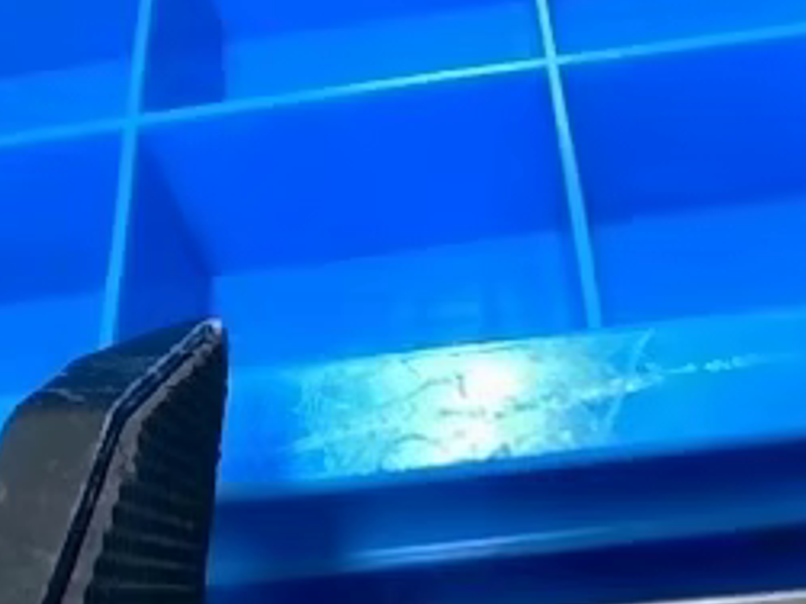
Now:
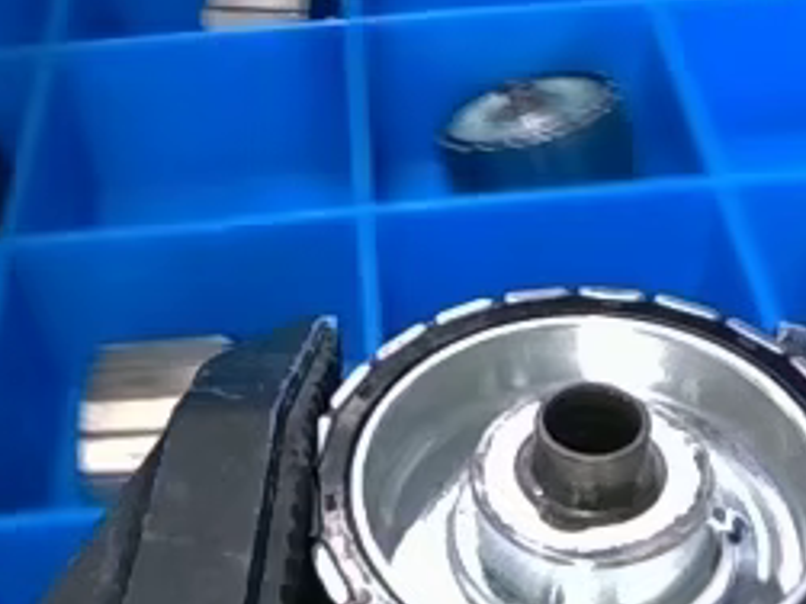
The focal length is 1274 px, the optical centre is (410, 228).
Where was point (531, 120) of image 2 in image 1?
out of view
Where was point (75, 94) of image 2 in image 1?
out of view
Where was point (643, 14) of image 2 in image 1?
out of view
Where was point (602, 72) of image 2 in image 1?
out of view
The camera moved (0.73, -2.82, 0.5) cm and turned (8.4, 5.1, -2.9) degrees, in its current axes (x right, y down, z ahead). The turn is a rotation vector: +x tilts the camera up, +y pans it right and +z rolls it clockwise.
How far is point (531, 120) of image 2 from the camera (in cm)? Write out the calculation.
Same point in image 1: out of view, so can't triangulate
Estimated depth ≈ 21.3 cm
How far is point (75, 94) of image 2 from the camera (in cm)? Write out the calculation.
Same point in image 1: out of view, so can't triangulate
Estimated depth ≈ 22.1 cm
